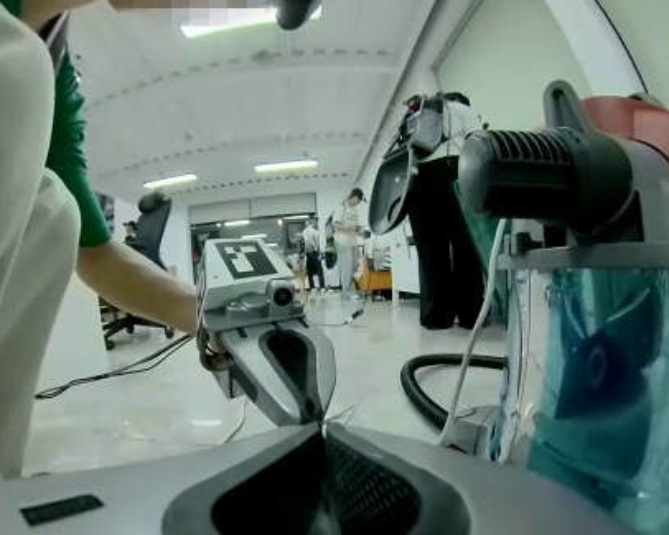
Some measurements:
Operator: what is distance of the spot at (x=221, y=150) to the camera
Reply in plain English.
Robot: Roughly 13.7 ft from the viewpoint.
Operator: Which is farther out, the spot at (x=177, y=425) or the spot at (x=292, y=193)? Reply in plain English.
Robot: My answer is the spot at (x=292, y=193).
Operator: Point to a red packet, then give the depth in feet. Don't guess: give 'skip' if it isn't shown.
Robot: skip
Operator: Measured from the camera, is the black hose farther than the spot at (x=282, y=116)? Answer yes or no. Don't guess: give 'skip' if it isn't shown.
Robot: No.
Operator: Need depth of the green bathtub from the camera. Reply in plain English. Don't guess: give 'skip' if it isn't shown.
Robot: skip
